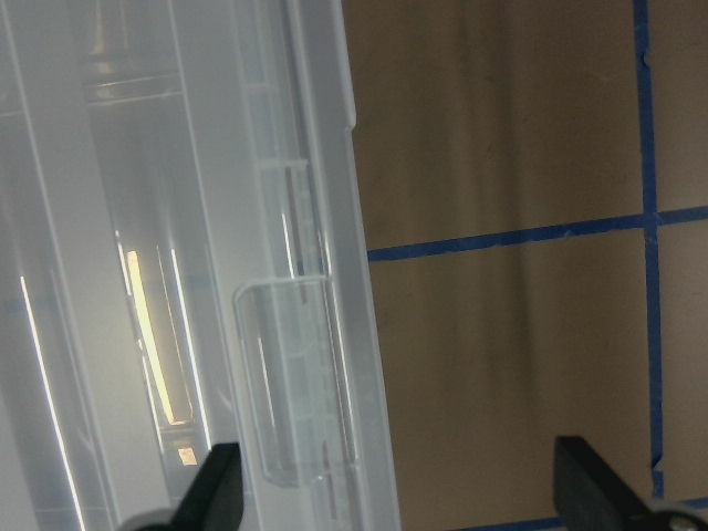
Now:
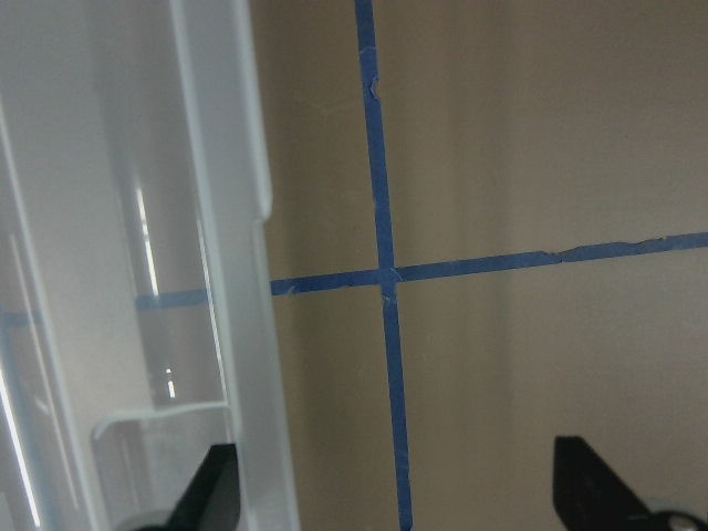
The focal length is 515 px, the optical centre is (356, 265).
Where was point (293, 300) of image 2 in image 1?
[568, 243]
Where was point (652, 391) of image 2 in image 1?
out of view
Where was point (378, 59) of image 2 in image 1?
[650, 34]
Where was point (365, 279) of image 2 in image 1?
[631, 223]
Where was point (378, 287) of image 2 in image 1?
[642, 229]
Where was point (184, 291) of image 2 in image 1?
[477, 237]
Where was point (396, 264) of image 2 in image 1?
[659, 209]
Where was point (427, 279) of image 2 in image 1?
[685, 222]
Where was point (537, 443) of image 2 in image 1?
out of view
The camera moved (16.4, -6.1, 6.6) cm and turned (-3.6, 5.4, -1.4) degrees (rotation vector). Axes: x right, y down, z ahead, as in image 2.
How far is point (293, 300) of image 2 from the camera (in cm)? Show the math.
Match in image 1: (568, 243)
Lens distortion: small
Corrected for the turn = (568, 243) rotated by (3.6, -5.4, 1.4) degrees = (515, 216)
Shift in x = 515 - 293 = 222 px
Pixels from centre = 515 - 356 = 159 px
Depth = (focal length · move right - pixels from centre · move ahead) / shift = (515 · 16.4 - 159 · 6.6) / 222 = (8446 - 1049.4) / 222 = 7396.6 / 222 = 33.3 cm
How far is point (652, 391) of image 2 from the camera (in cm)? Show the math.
Match in image 1: out of view, so can't triangulate
Depth by eye ≈ 37.2 cm
